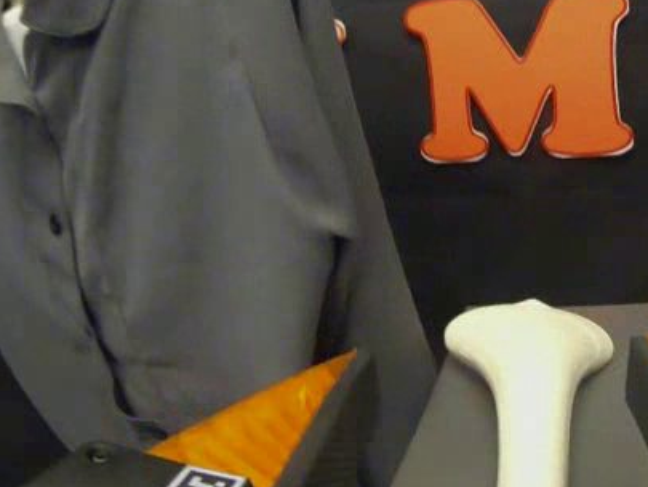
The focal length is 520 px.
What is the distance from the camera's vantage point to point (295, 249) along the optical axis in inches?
10.54

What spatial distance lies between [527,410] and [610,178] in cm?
71.7

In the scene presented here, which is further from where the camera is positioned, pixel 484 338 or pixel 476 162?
pixel 476 162

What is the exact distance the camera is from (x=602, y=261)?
3.032 feet

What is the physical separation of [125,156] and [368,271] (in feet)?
0.577

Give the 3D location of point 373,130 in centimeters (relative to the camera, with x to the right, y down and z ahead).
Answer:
(9.2, -24.6, 98.3)

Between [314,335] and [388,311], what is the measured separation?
53 mm

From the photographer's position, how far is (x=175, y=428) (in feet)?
1.343

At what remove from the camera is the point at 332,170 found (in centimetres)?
25.9

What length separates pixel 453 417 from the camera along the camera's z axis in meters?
0.342

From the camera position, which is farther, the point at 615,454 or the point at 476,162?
the point at 476,162

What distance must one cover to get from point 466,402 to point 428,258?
740mm

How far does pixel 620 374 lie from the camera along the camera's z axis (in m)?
0.334

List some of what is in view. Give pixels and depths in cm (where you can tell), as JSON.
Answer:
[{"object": "grey button-up shirt", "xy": [165, 152], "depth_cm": 30.5}, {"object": "cream garment steamer", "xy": [530, 444]}]

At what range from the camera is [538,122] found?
844 millimetres

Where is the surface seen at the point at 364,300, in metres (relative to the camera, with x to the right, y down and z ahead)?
(0.021, 0.037, 0.296)

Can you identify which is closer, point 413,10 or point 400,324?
point 400,324

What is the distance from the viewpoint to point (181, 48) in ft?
0.914
